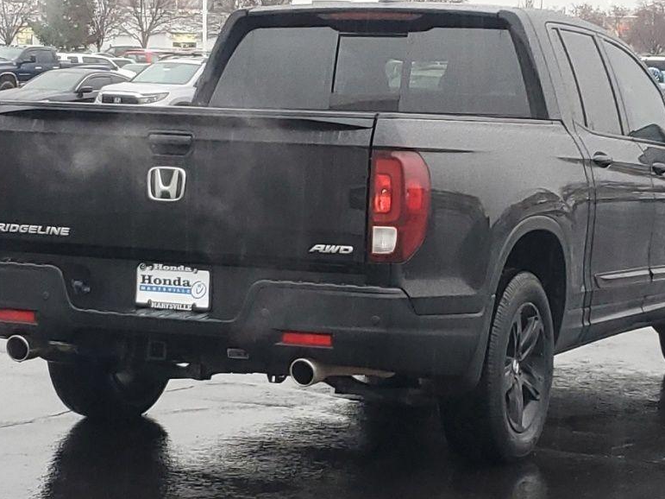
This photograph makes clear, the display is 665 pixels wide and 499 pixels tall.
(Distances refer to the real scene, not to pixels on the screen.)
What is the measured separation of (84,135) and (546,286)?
217 centimetres

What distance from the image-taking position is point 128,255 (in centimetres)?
565

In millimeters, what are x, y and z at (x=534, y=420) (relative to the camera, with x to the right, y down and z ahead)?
(867, 731, 6367)

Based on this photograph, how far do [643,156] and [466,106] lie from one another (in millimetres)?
1204

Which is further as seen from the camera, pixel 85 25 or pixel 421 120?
pixel 85 25

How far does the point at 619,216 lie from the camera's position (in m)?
7.05

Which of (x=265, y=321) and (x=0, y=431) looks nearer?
(x=265, y=321)

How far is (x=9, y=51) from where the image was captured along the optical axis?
50.8m

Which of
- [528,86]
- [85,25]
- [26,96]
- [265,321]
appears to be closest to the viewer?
[265,321]

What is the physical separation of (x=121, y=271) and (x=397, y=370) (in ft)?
3.69

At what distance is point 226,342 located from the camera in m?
5.53

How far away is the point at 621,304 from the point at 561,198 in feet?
3.53

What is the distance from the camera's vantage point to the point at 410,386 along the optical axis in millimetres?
5841

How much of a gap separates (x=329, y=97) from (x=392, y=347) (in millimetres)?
2040

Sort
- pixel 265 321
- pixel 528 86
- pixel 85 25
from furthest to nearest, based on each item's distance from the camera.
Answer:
pixel 85 25, pixel 528 86, pixel 265 321

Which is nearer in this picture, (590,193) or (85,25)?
(590,193)

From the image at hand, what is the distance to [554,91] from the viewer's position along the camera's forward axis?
6662 mm

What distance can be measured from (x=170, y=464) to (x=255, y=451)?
1.34ft

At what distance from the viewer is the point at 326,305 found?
17.6 feet

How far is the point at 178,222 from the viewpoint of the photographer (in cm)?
555

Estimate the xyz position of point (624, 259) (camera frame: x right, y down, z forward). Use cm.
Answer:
(141, 5, 716)

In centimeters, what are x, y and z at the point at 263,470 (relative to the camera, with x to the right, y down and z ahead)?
(-28, 89, 603)

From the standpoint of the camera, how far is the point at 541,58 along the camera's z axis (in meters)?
6.65
